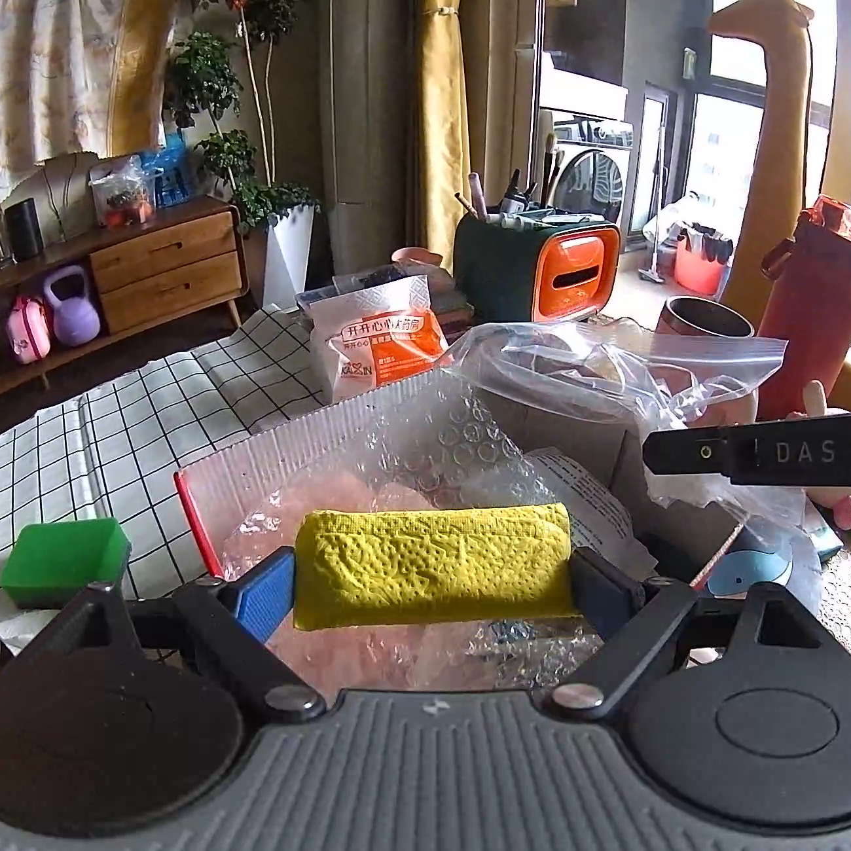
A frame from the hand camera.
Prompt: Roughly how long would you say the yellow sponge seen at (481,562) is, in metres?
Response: close to 0.079 m

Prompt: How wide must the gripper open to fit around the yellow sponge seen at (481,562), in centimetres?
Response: 3.3 cm

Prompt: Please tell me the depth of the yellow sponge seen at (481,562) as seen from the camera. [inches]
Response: I'd say 5.3 in.

